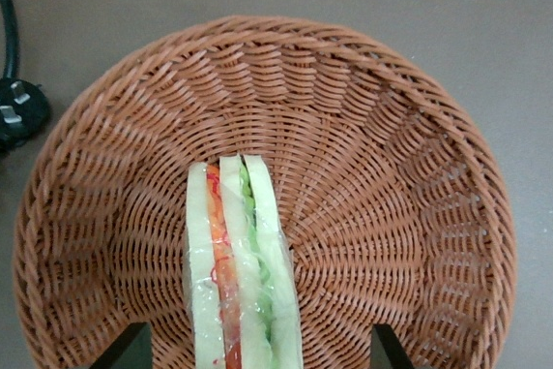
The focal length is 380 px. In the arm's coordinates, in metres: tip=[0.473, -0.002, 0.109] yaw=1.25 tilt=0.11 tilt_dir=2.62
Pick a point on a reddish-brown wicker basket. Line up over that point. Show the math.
Reddish-brown wicker basket: pixel (396, 169)
Spot straight below the gripper: (263, 331)
Gap right in the image ~ 0.087 m
Gap up in the image ~ 0.075 m
Image right, in the arm's axes = (cos(yaw), sin(yaw)) = (cos(1.25), sin(1.25)) = (0.315, 0.949)
Image up, in the arm's axes = (-sin(yaw), cos(yaw)) = (-0.949, 0.315)
Move = gap right * image right + gap up * image up = 0.087 * (0.315, 0.949) + 0.075 * (-0.949, 0.315) = (-0.044, 0.106) m
New position = tip + move = (0.473, -0.002) + (-0.044, 0.106) = (0.429, 0.104) m
Length of the move = sqrt((-0.044)**2 + 0.106**2) = 0.115 m
Lined up already (within 0.02 m)? 0.115 >= 0.02, so no
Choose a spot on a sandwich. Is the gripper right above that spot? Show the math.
Sandwich: pixel (242, 293)
Spot straight below the gripper: (263, 331)
Gap right in the image ~ -0.010 m
Gap up in the image ~ 0.015 m
Image right, in the arm's axes = (cos(yaw), sin(yaw)) = (cos(1.25), sin(1.25)) = (0.315, 0.949)
Image up, in the arm's axes = (-sin(yaw), cos(yaw)) = (-0.949, 0.315)
Move = gap right * image right + gap up * image up = -0.010 * (0.315, 0.949) + 0.015 * (-0.949, 0.315) = (-0.017, -0.005) m
New position = tip + move = (0.473, -0.002) + (-0.017, -0.005) = (0.456, -0.007) m
Length of the move = sqrt((-0.017)**2 + (-0.005)**2) = 0.018 m
Lined up (within 0.02 m)? 0.018 < 0.02, so yes
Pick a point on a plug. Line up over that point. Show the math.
Plug: pixel (10, 120)
Spot straight below the gripper: (263, 331)
Gap right in the image ~ -0.160 m
Gap up in the image ~ 0.106 m
Image right, in the arm's axes = (cos(yaw), sin(yaw)) = (cos(1.25), sin(1.25)) = (0.315, 0.949)
Image up, in the arm's axes = (-sin(yaw), cos(yaw)) = (-0.949, 0.315)
Move = gap right * image right + gap up * image up = -0.160 * (0.315, 0.949) + 0.106 * (-0.949, 0.315) = (-0.151, -0.118) m
New position = tip + move = (0.473, -0.002) + (-0.151, -0.118) = (0.322, -0.120) m
Length of the move = sqrt((-0.151)**2 + (-0.118)**2) = 0.192 m
Lined up already (within 0.02 m)? 0.192 >= 0.02, so no
